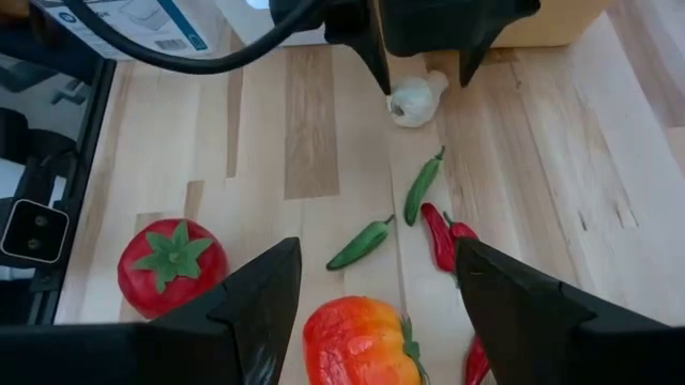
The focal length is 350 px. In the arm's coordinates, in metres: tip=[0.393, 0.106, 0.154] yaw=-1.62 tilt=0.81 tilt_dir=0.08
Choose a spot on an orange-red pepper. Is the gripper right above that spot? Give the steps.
Orange-red pepper: at (359, 342)
Going straight down, the gripper lands at: (391, 302)
Error right in the image ≈ -0.017 m
Error up in the image ≈ -0.023 m
Image right, in the arm's axes = (cos(yaw), sin(yaw)) = (cos(-1.62), sin(-1.62)) = (-0.049, -0.999)
Image up, in the arm's axes = (-sin(yaw), cos(yaw)) = (0.999, -0.049)
Move = error right × image right + error up × image up = -0.017 × (-0.049, -0.999) + (-0.023) × (0.999, -0.049) = (-0.022, 0.018) m
Goal = tip + move = (0.393, 0.106) + (-0.022, 0.018) = (0.371, 0.124) m
Length of the move = √((-0.022)² + 0.018²) = 0.028 m
Lined up (within 0.02 m)? 0.028 ≥ 0.02, so no
